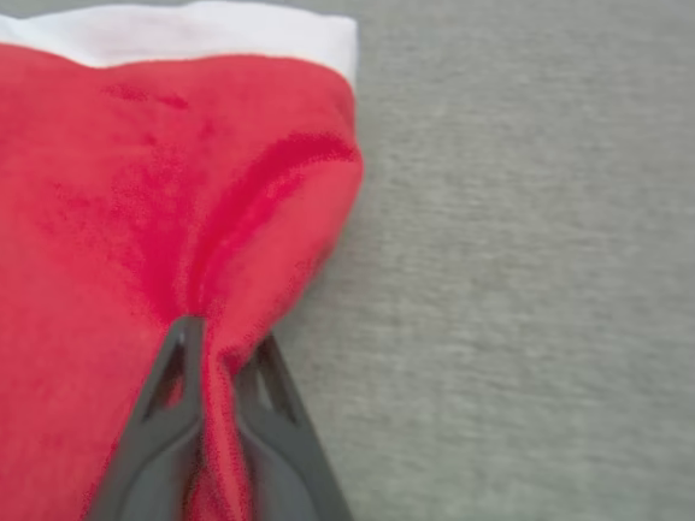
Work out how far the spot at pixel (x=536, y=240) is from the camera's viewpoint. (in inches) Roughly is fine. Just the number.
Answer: 5
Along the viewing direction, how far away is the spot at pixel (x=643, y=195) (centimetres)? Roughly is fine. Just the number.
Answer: 14
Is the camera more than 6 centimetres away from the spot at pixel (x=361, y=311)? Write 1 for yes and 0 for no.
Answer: 1
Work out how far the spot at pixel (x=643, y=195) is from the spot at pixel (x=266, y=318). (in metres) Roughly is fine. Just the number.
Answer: 0.09
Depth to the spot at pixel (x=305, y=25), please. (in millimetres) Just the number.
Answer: 158
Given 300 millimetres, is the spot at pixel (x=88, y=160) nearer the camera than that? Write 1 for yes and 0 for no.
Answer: 1
